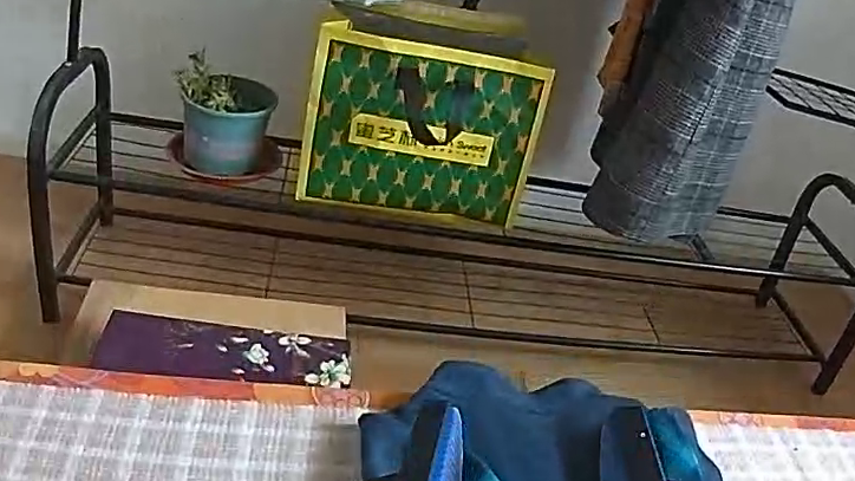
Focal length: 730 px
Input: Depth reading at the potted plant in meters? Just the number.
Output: 0.991
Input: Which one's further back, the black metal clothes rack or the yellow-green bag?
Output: black metal clothes rack
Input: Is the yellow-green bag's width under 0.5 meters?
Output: yes
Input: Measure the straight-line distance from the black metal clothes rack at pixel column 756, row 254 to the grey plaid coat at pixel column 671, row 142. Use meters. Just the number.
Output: 0.503
